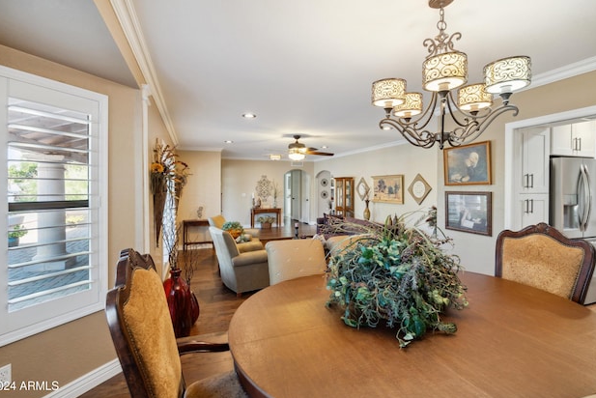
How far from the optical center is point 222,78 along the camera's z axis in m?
2.66

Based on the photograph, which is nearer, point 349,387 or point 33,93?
point 349,387

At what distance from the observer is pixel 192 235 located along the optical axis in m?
6.87

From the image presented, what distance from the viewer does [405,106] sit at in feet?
6.79

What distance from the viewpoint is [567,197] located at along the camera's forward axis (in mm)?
3170

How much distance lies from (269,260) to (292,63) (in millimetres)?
1653

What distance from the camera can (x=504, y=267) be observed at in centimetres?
200

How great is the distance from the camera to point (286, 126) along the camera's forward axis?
15.1 ft

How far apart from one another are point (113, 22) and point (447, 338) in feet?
7.40

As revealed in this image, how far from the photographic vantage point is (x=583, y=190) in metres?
3.25

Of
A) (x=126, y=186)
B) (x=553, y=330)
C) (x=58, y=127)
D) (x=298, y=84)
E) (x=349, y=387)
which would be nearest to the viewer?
(x=349, y=387)

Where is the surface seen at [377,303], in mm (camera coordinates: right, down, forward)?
(321, 423, 1104)

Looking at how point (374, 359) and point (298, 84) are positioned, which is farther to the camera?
point (298, 84)

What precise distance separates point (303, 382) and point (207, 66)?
2456mm

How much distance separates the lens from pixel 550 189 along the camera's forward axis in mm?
3160

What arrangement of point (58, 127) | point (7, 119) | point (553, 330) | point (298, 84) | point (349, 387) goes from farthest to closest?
point (298, 84)
point (58, 127)
point (7, 119)
point (553, 330)
point (349, 387)

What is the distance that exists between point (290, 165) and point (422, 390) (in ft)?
30.6

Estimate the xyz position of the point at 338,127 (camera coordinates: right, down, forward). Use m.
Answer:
(0.72, -1.25, 4.81)

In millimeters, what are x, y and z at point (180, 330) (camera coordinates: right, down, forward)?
(-1100, 1232, 2558)

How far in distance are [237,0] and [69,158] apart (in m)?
1.51

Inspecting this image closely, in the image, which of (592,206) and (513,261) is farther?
(592,206)

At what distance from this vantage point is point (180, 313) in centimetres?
254

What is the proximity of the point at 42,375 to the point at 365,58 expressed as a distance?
3.15m
